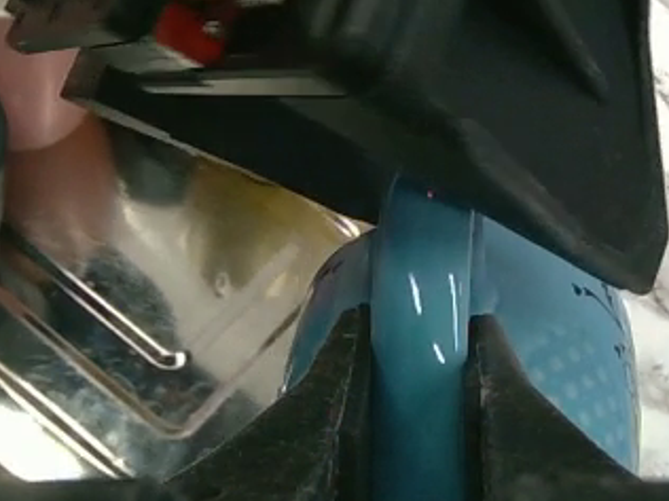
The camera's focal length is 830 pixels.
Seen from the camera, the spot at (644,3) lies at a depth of 5 inches.
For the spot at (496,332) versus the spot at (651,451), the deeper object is the spot at (651,451).
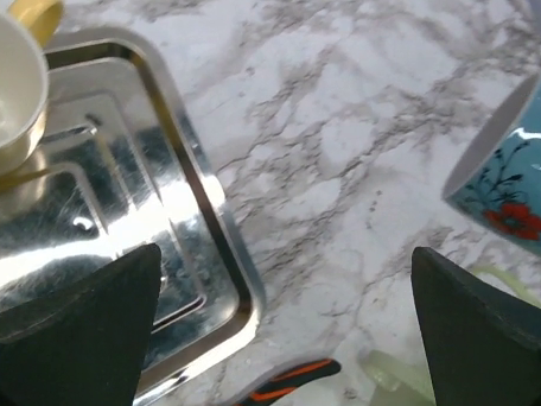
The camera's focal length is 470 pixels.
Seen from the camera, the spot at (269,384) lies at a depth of 14 inches.
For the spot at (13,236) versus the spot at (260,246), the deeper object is the spot at (260,246).
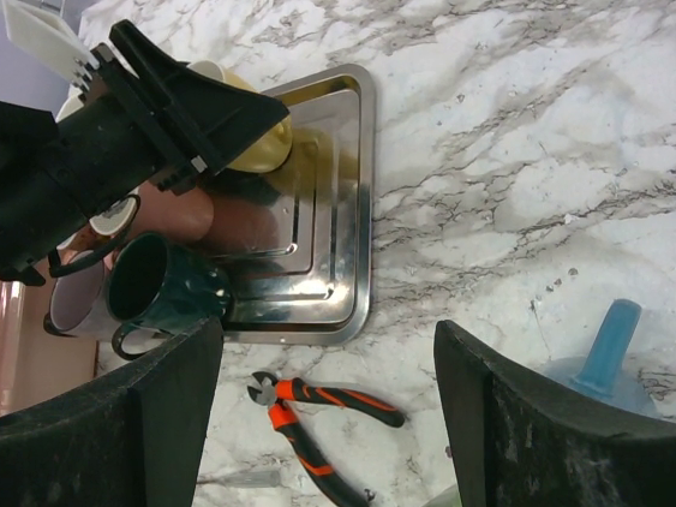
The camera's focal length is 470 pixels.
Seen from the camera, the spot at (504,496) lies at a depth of 3 inches.
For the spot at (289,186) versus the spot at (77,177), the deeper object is the spot at (289,186).
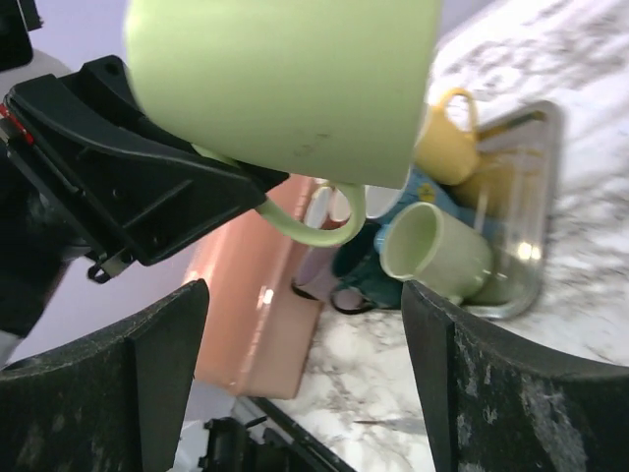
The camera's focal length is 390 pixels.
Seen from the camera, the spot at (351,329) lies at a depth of 23 inches.
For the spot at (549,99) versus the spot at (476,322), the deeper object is the spot at (549,99).
